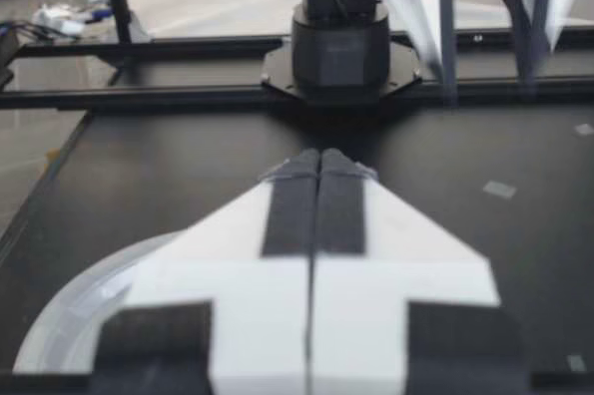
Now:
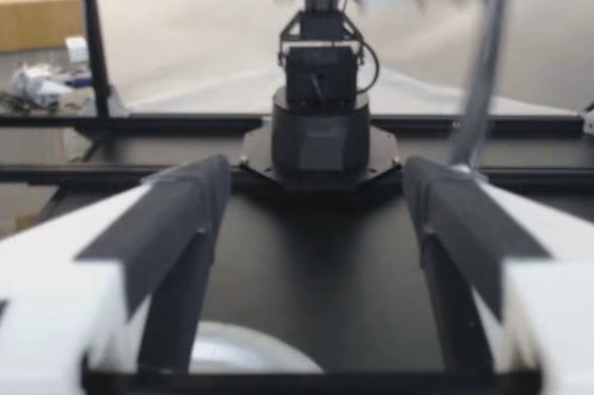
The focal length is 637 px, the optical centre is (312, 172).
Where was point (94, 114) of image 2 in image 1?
[116, 40]
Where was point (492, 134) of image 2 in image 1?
[514, 46]
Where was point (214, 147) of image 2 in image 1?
[235, 68]
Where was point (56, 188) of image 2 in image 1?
[84, 112]
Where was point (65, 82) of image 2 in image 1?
[85, 21]
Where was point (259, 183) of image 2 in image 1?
[281, 100]
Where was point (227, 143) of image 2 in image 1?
[248, 63]
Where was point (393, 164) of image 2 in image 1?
[414, 77]
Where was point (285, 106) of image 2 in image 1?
[304, 21]
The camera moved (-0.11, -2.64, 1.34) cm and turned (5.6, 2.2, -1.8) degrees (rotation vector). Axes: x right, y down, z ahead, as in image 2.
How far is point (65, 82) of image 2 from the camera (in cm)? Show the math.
In image 1: (85, 21)
Lens distortion: small
Without the rotation = (85, 21) rotated by (-5.6, -2.2, 1.8) degrees = (65, 76)
Disparity in y = 76 - 82 = -6 px, too small to triangulate
Depth ≈ 291.7 cm
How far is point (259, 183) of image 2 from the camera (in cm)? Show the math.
In image 1: (281, 100)
Lens distortion: small
Without the rotation = (281, 100) rotated by (-5.6, -2.2, 1.8) degrees = (258, 161)
Disparity in y = 161 - 183 = -22 px
Pixels from centre = 161 - 172 = -11 px
Depth = (focal length * move down - pixels from centre * move ahead) / disparity = (637 * (-2.64) - (-11) * 1.34) / (-22) = (-1681.68 - (-14.74)) / (-22) = -1666.94 / (-22) = 75.8 cm
